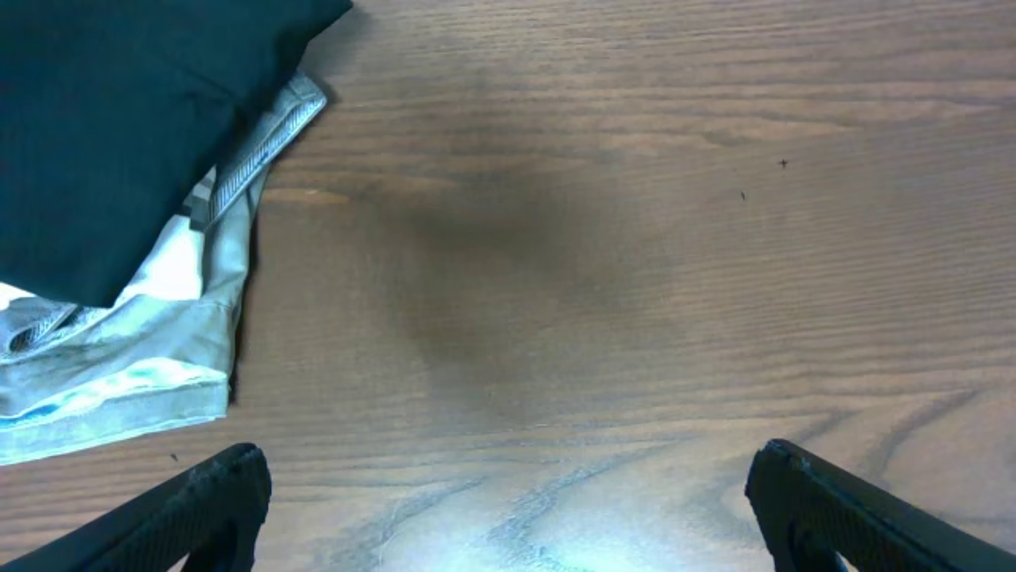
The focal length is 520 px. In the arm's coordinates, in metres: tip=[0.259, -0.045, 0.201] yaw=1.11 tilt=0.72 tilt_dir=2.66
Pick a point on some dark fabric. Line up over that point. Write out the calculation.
Dark fabric: at (138, 78)
Going straight down, the gripper lands at: (502, 440)
Offset right in the picture ≈ -0.176 m
Offset up in the picture ≈ 0.164 m
Picture right, in the arm's axes = (cos(yaw), sin(yaw)) = (cos(1.11), sin(1.11)) = (0.445, 0.896)
Picture up, in the arm's axes = (-sin(yaw), cos(yaw)) = (-0.896, 0.445)
Move = offset right × picture right + offset up × picture up = -0.176 × (0.445, 0.896) + 0.164 × (-0.896, 0.445) = (-0.225, -0.085) m
New position = tip + move = (0.259, -0.045) + (-0.225, -0.085) = (0.034, -0.130) m
Length of the move = √((-0.225)² + (-0.085)²) = 0.241 m
Lined up before the move (within 0.02 m)? 0.241 ≥ 0.02, so no
